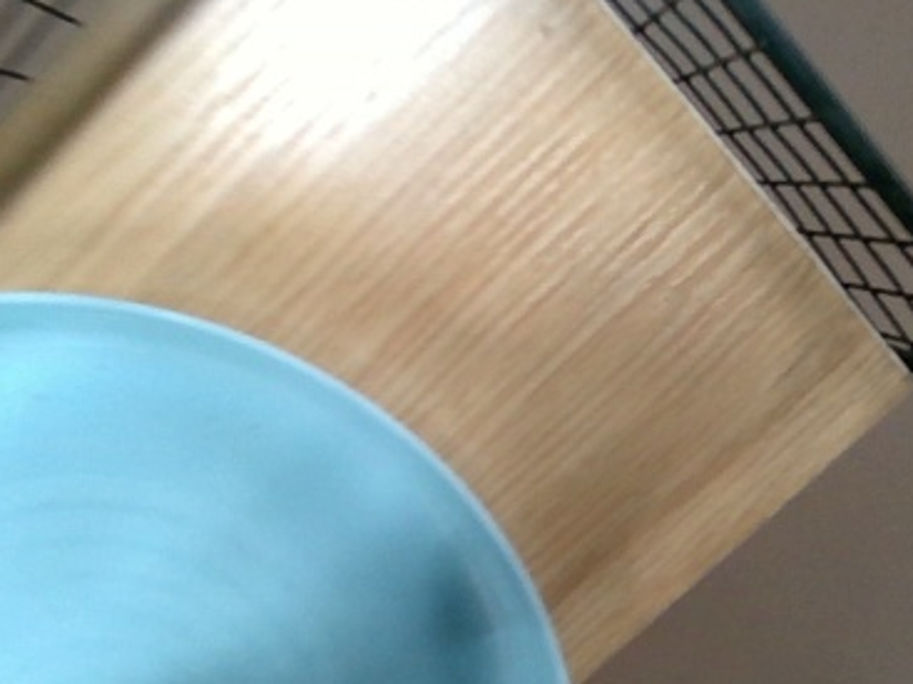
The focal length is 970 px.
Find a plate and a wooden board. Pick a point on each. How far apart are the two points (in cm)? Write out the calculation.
Plate: at (31, 543), depth ≈ 17.7 cm
Wooden board: at (356, 133), depth ≈ 17.1 cm
Gap across the image ≈ 9.6 cm
Depth gap = 17.7 - 17.1 = 0.6 cm
Total distance = sqrt(gap across the image^2 + depth gap^2) = sqrt(9.6^2 + 0.6^2) = 9.6 cm
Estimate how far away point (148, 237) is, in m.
0.173
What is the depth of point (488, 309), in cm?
18.0
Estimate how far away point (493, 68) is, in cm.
17.0
